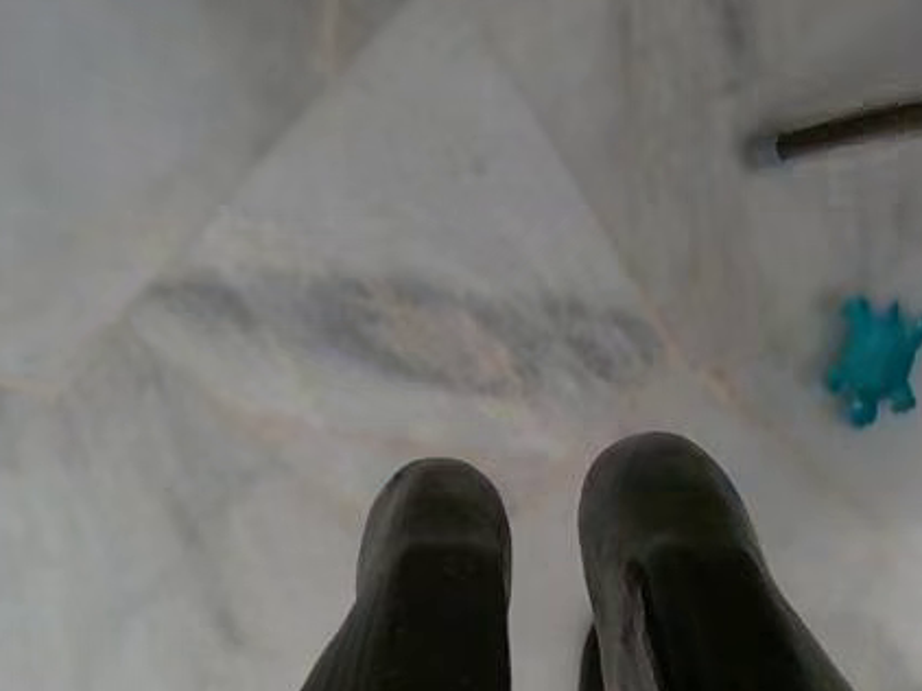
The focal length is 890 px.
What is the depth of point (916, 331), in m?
0.620
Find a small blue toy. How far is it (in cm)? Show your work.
Location: (875, 368)
Edge pixels: (867, 425), (896, 302)
Size in pixels = √((896 - 867)² + (425 - 302)²) = 126 px
Actual size ≈ 8.9 cm
Depth = focal length · actual size / size in pixels = 890 · 8.9 / 126 = 62.9 cm
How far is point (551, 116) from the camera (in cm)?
65.8
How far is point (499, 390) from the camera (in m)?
0.651
